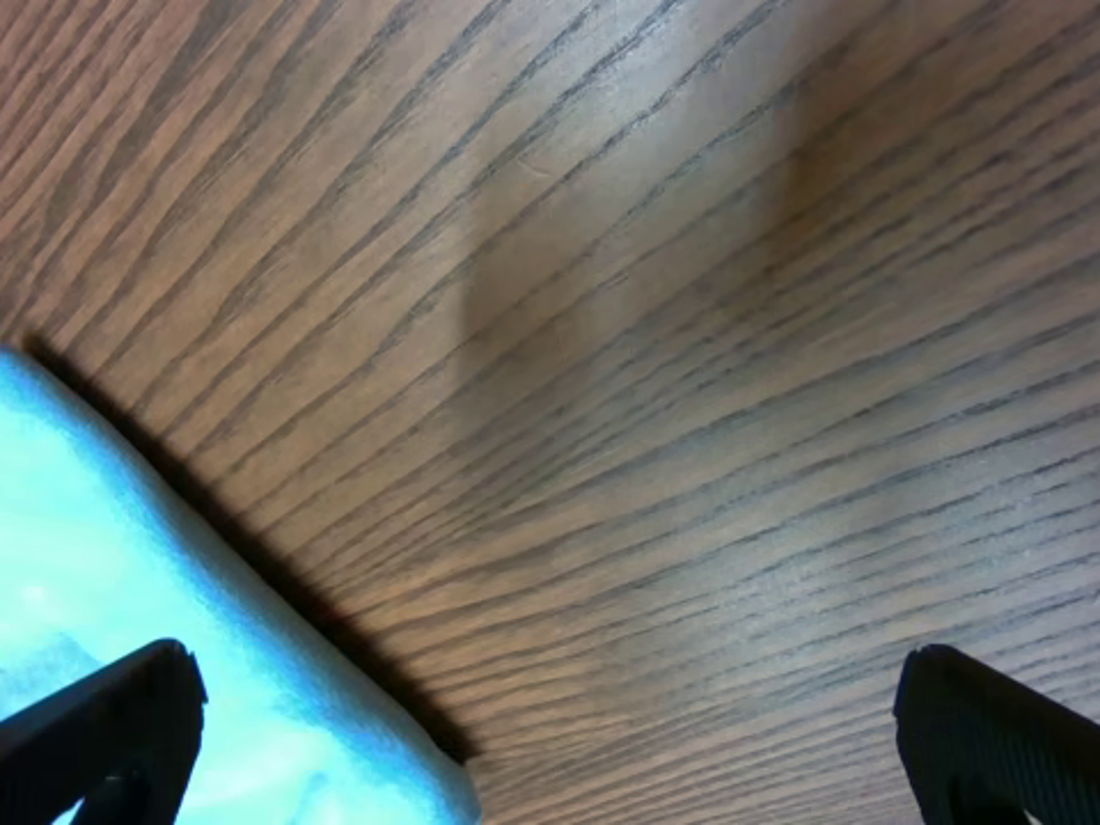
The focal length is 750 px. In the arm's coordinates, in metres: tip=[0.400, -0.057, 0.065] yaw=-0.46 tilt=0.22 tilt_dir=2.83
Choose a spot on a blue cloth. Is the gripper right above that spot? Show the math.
Blue cloth: at (42, 562)
Spot straight below the gripper: (622, 427)
Offset right in the image ≈ -0.159 m
Offset up in the image ≈ -0.058 m
Image right, in the arm's axes = (cos(yaw), sin(yaw)) = (cos(-0.46), sin(-0.46)) = (0.896, -0.444)
Image up, in the arm's axes = (-sin(yaw), cos(yaw)) = (0.444, 0.896)
Move = offset right · image right + offset up · image up = -0.159 · (0.896, -0.444) + (-0.058) · (0.444, 0.896) = (-0.168, 0.019) m
Target = tip + move = (0.400, -0.057) + (-0.168, 0.019) = (0.232, -0.038) m
Length of the move = √((-0.168)² + 0.019²) = 0.169 m
Lined up (within 0.02 m)? 0.169 ≥ 0.02, so no
